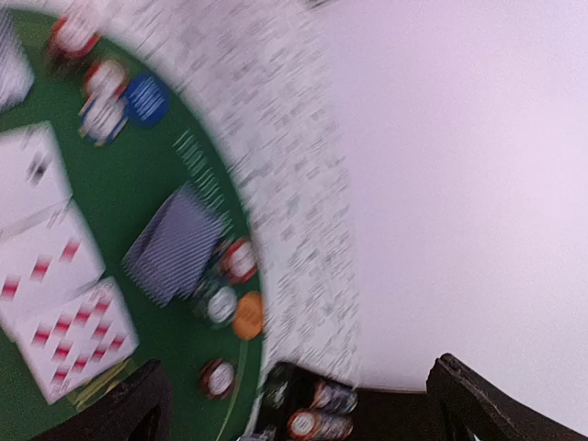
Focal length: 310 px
From this vantage point, how far off is pixel (96, 215)? Use mm. Format: JSON
=> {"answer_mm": 221}
Tell me how far into the scene pixel (66, 380) sits, measured from the camera. Use mm. Format: JSON
=> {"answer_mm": 161}
What distance is there between pixel (112, 307) and pixel (96, 215)? Use mm. Format: JSON
=> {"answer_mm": 75}
In terms of distance from the camera, does pixel (159, 235) exceed pixel (489, 320)? Format: JSON
=> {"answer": false}
